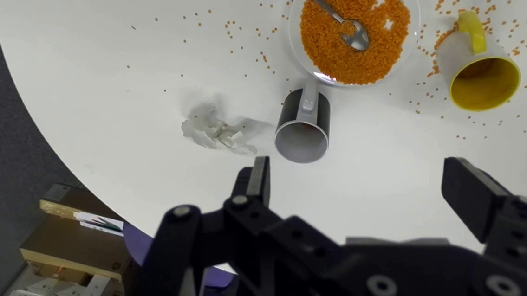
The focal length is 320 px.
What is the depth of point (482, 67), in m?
0.466
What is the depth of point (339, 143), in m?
0.617
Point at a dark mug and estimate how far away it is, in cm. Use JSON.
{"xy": [302, 134], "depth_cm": 55.9}
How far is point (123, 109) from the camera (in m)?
0.631
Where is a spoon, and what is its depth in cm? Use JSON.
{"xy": [358, 40], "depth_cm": 46.8}
